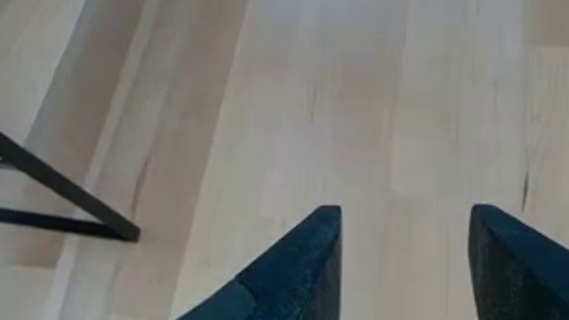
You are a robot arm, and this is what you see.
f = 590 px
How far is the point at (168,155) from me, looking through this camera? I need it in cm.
47.2 centimeters
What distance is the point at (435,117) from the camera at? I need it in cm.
44.3 centimeters
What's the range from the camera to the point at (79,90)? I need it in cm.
51.1 centimeters
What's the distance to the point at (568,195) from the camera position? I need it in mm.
402 millimeters
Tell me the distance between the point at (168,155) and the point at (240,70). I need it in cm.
9.1 centimeters
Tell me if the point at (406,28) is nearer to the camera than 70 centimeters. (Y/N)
Y
